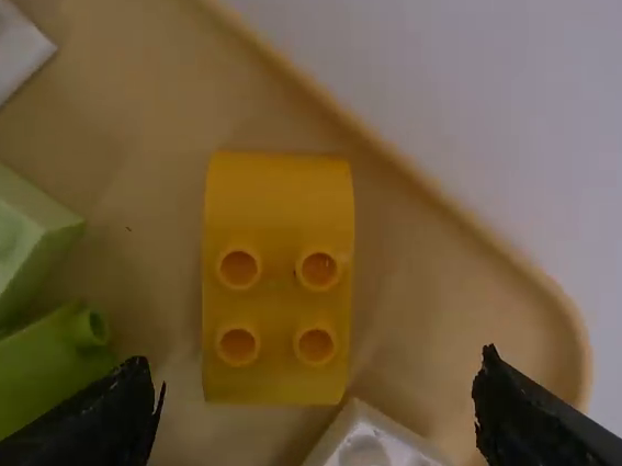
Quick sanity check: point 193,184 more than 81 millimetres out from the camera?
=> Yes.
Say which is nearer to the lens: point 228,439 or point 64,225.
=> Pretty sure it's point 64,225.
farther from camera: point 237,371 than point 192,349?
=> No.
